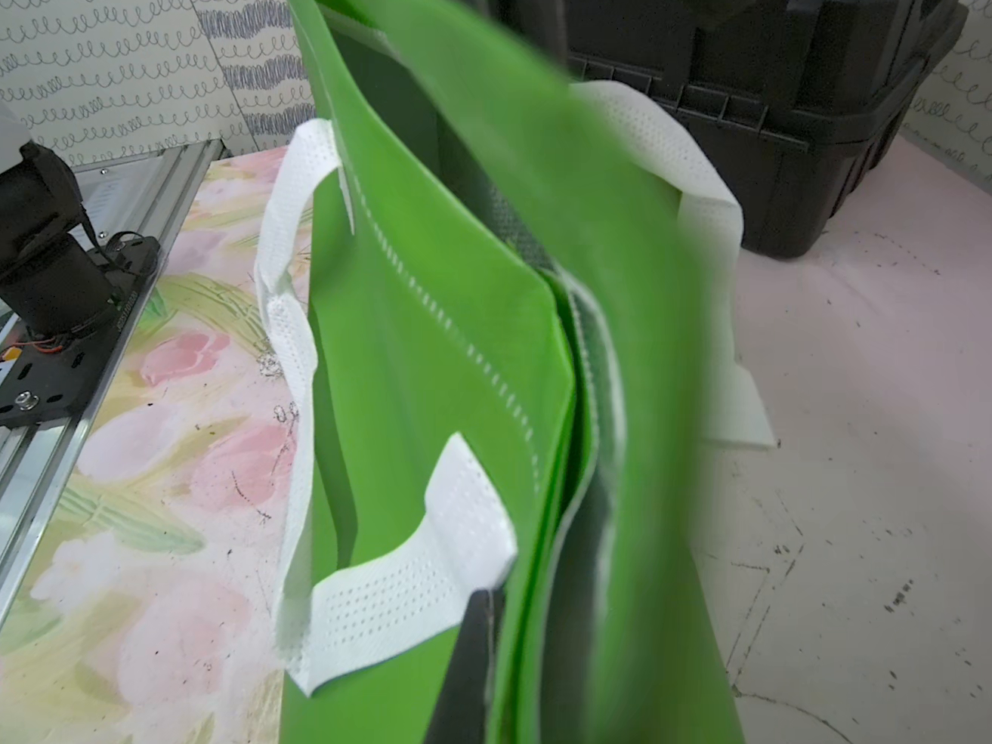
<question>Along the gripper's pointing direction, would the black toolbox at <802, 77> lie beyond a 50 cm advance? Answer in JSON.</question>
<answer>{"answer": false}</answer>
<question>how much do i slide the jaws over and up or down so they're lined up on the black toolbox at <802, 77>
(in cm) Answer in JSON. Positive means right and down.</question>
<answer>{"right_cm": 17.2, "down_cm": -7.6}</answer>
